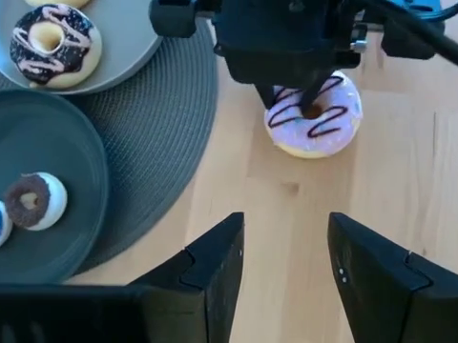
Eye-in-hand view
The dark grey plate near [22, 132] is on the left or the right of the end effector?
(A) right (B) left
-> B
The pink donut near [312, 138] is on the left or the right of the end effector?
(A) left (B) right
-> B
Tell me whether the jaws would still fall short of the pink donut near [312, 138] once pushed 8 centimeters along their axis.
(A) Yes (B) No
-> A
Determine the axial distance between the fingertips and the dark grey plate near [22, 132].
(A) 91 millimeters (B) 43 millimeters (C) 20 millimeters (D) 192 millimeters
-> D
